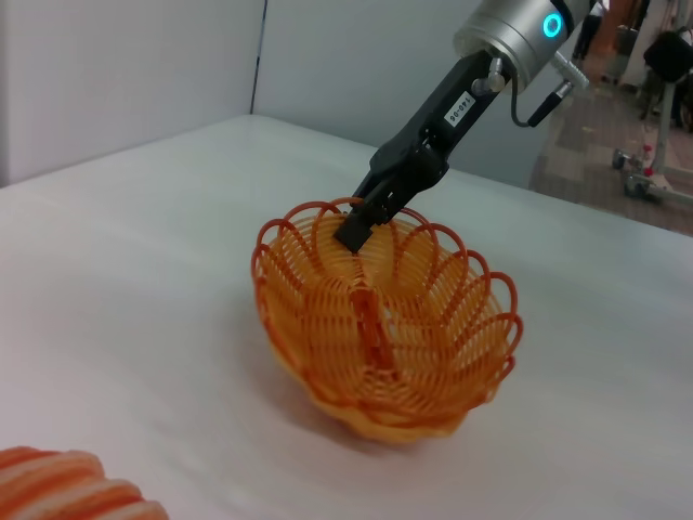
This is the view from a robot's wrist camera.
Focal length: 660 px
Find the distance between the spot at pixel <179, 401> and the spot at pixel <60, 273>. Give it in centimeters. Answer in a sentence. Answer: That's roughly 13.6 cm.
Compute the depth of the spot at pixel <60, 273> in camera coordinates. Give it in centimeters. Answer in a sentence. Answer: The spot at pixel <60, 273> sits about 39.3 cm away.
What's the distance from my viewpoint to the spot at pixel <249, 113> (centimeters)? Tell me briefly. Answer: Around 83.1 cm.
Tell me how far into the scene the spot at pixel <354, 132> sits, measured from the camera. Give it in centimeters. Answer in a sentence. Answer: It's about 82.3 cm away.
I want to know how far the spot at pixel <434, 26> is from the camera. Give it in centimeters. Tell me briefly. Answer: Somewhere near 75.1 cm.
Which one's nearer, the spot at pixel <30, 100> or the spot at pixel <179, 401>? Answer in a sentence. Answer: The spot at pixel <179, 401> is nearer the lens.
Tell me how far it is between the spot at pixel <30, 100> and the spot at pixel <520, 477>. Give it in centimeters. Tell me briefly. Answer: Around 41.5 cm, point to point.
